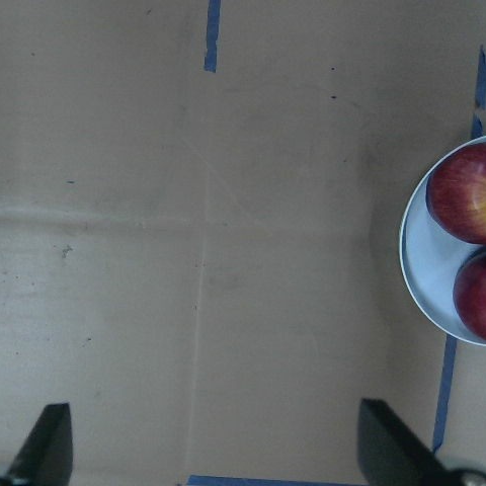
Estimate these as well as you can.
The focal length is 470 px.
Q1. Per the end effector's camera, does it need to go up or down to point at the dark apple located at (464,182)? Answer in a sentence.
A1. To aim directly at the dark apple located at (464,182), the end effector must shift, in its own camera frame, up.

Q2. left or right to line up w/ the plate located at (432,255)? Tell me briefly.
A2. The plate located at (432,255) lies to the gripper's right.

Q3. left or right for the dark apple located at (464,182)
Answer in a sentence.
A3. To bring the tool in line with the dark apple located at (464,182), nudge it right.

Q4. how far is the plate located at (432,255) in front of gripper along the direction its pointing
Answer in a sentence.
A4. Along the gripper's pointing direction, the plate located at (432,255) lies ahead of the fingertips by 24.7 cm.

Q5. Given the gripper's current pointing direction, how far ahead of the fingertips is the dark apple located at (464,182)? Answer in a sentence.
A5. Moving straight along its axis, the tool tip reaches the level of the dark apple located at (464,182) after 19.2 cm.

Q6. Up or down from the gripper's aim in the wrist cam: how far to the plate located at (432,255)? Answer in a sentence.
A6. From the hand camera's perspective, the plate located at (432,255) is offset from the gripper centerline by 2.3 cm up.

